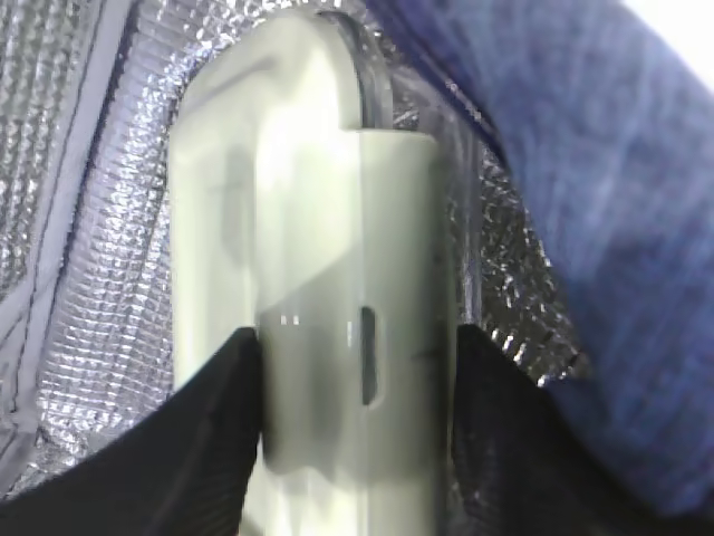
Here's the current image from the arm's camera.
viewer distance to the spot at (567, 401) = 8.5 cm
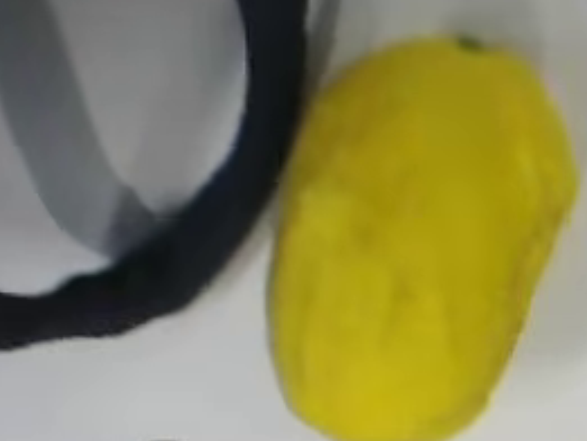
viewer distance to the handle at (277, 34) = 23.8 cm
